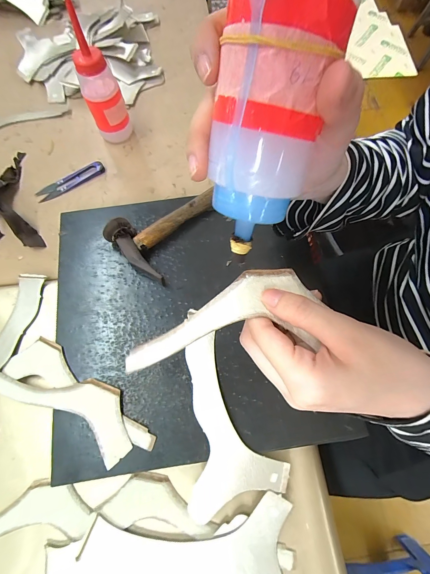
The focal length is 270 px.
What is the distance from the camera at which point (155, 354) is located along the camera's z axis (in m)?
0.202

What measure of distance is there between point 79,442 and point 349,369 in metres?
0.251

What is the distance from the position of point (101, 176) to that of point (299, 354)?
37.5cm

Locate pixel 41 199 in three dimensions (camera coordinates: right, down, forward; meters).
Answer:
(-0.244, -0.123, 0.386)

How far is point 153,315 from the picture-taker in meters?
0.305

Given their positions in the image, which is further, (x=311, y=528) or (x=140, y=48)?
(x=140, y=48)

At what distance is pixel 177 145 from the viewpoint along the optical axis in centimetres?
41.6

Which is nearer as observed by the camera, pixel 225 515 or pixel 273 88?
pixel 273 88

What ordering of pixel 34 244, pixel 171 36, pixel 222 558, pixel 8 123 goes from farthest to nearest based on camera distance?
pixel 171 36, pixel 8 123, pixel 34 244, pixel 222 558

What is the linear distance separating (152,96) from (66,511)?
21.97 inches

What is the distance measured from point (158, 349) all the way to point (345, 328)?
12.6 cm

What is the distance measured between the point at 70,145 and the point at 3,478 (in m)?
0.432

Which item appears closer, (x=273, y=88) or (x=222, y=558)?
(x=273, y=88)

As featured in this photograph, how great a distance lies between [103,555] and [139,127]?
1.693 ft

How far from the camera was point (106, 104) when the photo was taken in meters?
0.359

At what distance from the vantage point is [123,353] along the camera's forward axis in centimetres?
29.1

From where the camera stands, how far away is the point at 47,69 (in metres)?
0.459

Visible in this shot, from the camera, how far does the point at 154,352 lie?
0.666 ft

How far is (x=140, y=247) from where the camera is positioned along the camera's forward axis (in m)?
0.313

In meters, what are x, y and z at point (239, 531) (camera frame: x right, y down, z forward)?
(0.023, 0.225, 0.253)

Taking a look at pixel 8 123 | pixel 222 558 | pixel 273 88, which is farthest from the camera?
pixel 8 123

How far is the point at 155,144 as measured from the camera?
0.414m

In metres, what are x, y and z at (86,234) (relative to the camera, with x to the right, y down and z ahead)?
(-0.159, -0.065, 0.339)
